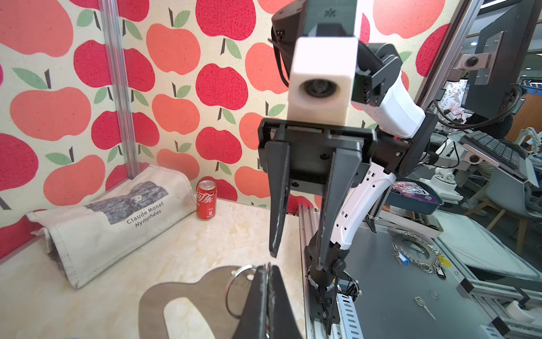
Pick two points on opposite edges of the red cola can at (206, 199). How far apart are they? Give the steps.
Real span ≈ 12.6 cm
Opposite edges: (206, 219), (207, 180)
Span in pixels = √((207 - 206)² + (219 - 180)²) = 39 px
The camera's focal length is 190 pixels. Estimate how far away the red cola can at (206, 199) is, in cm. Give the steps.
Depth = focal length · real span / span in pixels = 190 · 12.6 / 39 = 61.4 cm
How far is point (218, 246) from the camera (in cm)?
56.6
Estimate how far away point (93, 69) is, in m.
0.603
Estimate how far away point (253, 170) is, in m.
0.768
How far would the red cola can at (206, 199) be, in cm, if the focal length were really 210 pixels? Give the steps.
Depth = focal length · real span / span in pixels = 210 · 12.6 / 39 = 67.8 cm
